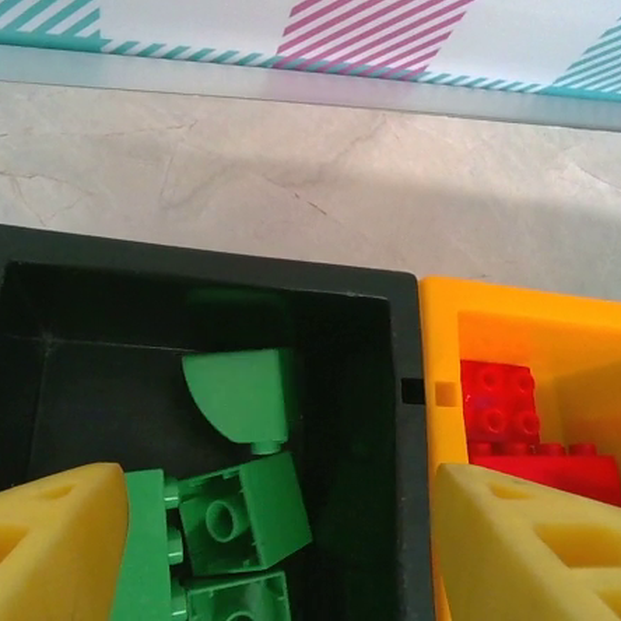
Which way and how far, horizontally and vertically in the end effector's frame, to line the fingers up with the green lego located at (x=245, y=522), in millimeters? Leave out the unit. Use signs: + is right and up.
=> -10, -71
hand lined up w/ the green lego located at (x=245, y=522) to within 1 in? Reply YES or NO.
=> NO
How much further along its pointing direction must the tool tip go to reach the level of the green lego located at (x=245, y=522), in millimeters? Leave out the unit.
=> 56
